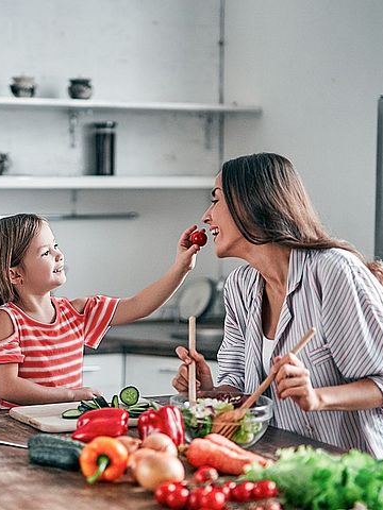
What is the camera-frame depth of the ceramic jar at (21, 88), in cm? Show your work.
Edge pixels: (9, 86), (36, 86)
Physical size across the line of sight ≈ 11.9 cm
Size in the image = 36 - 9 = 27 px
Focal length ≈ 1100 px
Distance from the camera = focal length * physical size / size in the image = 1100 * 11.9 / 27 = 484.8 cm
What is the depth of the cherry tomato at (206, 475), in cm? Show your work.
Edge pixels: (193, 475), (218, 475)
Physical size across the line of sight ≈ 4.8 cm
Size in the image = 218 - 193 = 25 px
Distance from the camera = focal length * physical size / size in the image = 1100 * 4.8 / 25 = 211.2 cm
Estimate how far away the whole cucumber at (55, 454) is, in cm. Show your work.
Edge pixels: (27, 446), (80, 455)
Physical size across the line of sight ≈ 10.7 cm
Size in the image = sqrt((80 - 27)^2 + (455 - 446)^2) = 54 px
Distance from the camera = focal length * physical size / size in the image = 1100 * 10.7 / 54 = 218.0 cm
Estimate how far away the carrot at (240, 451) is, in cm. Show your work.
Edge pixels: (208, 434), (265, 464)
Physical size across the line of sight ≈ 12.8 cm
Size in the image = sqrt((265 - 208)^2 + (464 - 434)^2) = 64 px
Distance from the camera = focal length * physical size / size in the image = 1100 * 12.8 / 64 = 220.0 cm
